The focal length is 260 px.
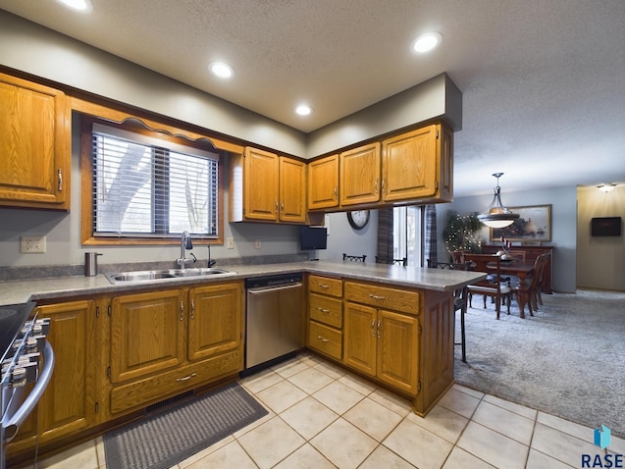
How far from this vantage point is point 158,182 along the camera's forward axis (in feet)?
7.73

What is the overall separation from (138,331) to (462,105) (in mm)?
3297

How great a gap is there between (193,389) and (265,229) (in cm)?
169

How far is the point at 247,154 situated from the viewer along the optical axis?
2665mm

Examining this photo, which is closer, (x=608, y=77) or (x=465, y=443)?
(x=465, y=443)

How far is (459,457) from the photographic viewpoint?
1437mm

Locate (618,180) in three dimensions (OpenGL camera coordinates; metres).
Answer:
(6.41, 1.14, -5.41)

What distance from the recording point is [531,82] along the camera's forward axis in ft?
7.14

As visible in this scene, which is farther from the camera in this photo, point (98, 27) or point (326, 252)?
point (326, 252)

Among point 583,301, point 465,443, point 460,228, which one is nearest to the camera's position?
point 465,443

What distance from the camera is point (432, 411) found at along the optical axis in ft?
5.98

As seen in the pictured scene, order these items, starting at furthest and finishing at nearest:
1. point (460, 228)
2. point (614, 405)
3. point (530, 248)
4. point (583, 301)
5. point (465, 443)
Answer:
point (460, 228) > point (530, 248) > point (583, 301) > point (614, 405) > point (465, 443)

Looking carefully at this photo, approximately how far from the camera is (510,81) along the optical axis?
217cm

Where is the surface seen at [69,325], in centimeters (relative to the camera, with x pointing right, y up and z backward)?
(-136, -51, -144)

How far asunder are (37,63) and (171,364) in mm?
2118

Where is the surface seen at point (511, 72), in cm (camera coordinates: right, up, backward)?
(157, 128, -204)

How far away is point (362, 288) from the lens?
214 cm

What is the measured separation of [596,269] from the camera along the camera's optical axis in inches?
248

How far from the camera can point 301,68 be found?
6.66 feet

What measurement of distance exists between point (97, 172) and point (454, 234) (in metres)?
7.68

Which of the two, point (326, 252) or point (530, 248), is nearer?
point (326, 252)

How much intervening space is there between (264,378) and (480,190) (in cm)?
687

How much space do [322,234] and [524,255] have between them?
16.8 ft
